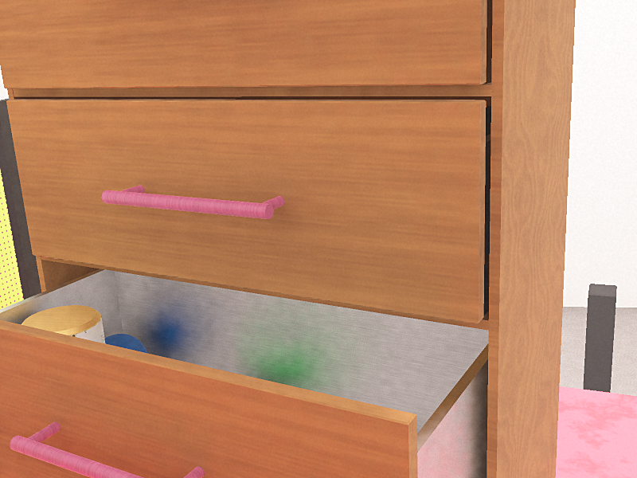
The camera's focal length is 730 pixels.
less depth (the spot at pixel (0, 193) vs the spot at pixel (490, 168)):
the spot at pixel (490, 168)
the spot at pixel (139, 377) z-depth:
19.8 inches
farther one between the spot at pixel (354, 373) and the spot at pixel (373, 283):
the spot at pixel (354, 373)
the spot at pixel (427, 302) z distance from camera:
20.2 inches
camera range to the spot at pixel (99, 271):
30.9 inches
